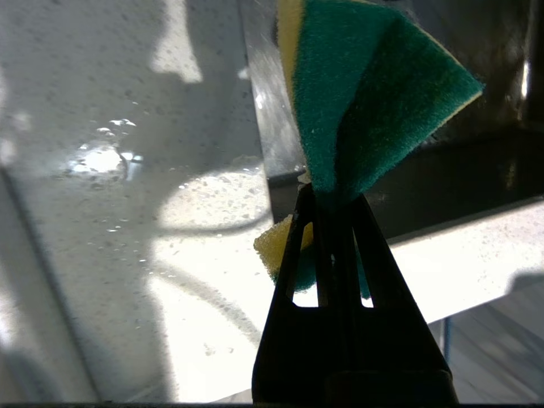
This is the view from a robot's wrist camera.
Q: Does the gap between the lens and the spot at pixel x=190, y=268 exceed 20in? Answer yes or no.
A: no
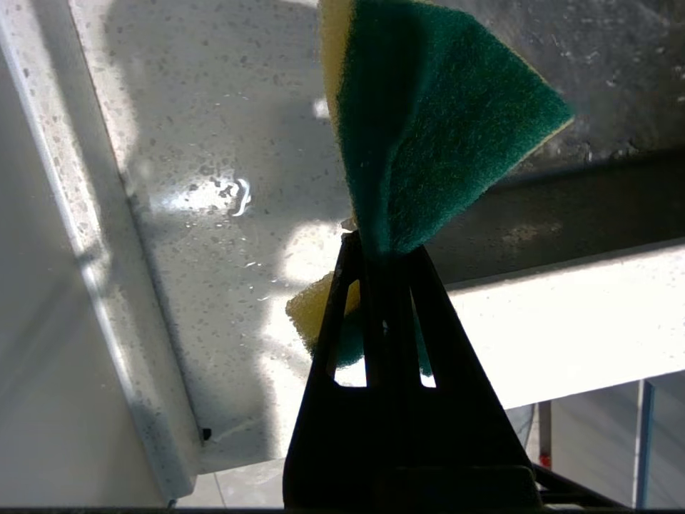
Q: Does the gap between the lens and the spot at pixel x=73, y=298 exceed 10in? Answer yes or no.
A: no
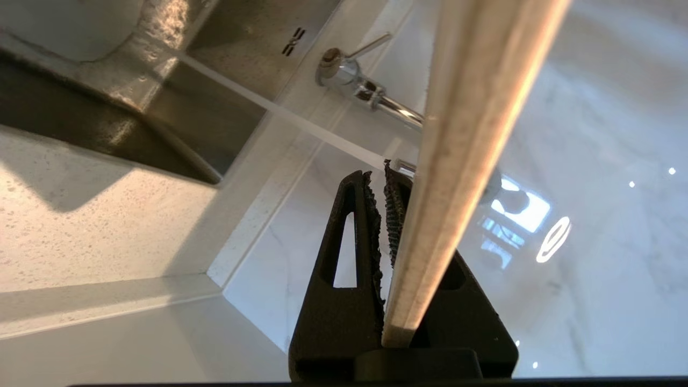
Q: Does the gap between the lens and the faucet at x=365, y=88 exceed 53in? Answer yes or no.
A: no
